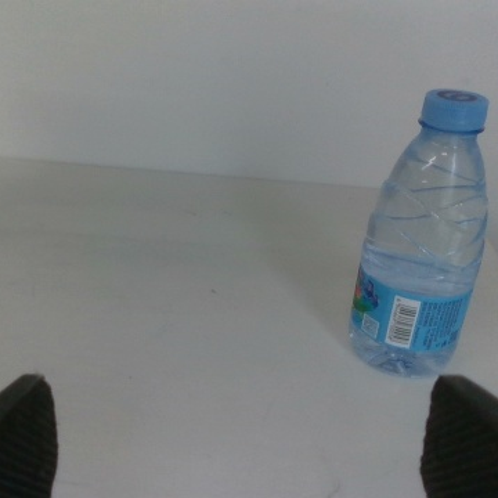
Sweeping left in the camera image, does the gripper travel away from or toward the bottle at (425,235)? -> away from
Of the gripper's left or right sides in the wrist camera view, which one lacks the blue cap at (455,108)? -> left
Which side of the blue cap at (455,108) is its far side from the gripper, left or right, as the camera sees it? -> right
